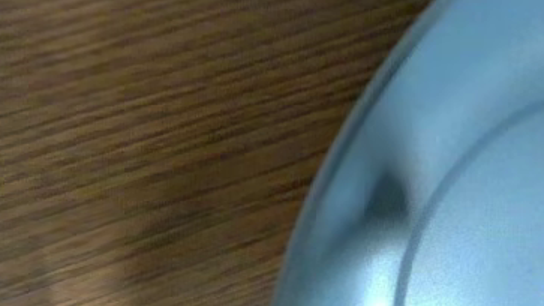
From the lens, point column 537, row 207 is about 0.124 m away.
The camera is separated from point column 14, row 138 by 0.108 m.
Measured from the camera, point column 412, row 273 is 0.122 m away.
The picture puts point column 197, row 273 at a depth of 0.116 m.
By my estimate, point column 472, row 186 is 0.121 m from the camera.
